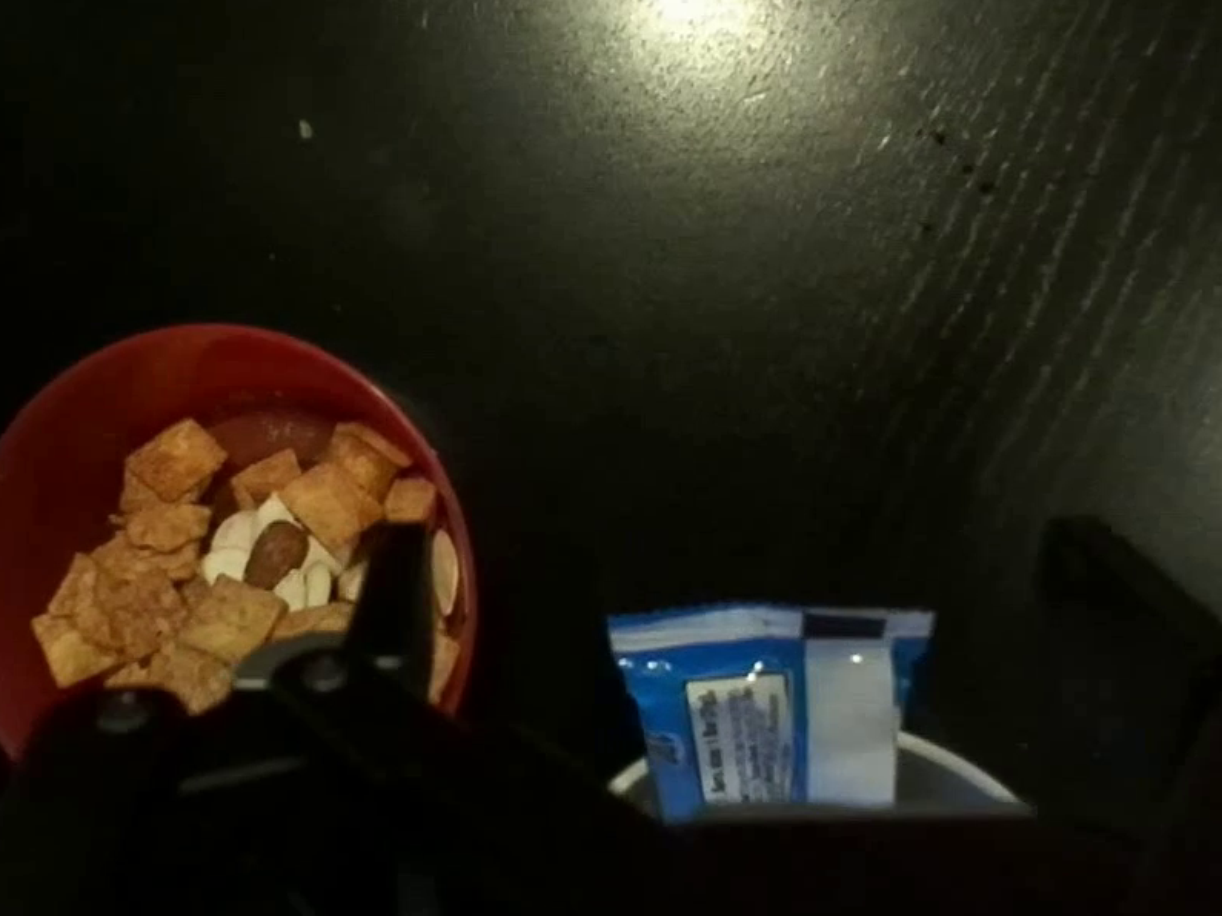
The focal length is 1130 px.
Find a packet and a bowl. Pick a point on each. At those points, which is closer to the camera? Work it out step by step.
Packet: at (770, 684), depth ≈ 18.1 cm
Bowl: at (257, 384), depth ≈ 27.7 cm
Compare the depths: 18.1 < 27.7
Closer to the camera: packet
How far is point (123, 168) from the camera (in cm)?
29.7
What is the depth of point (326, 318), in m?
0.290
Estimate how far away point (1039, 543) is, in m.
0.269
